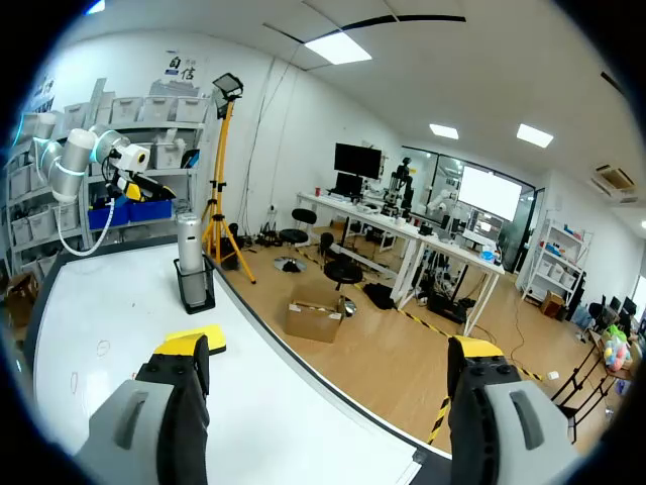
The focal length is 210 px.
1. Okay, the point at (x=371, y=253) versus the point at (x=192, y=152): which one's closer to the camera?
The point at (x=192, y=152).
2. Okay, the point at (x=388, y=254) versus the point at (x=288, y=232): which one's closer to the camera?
The point at (x=288, y=232).
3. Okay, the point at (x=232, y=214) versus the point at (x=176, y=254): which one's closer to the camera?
The point at (x=176, y=254).
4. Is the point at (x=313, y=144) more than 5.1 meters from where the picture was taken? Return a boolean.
False
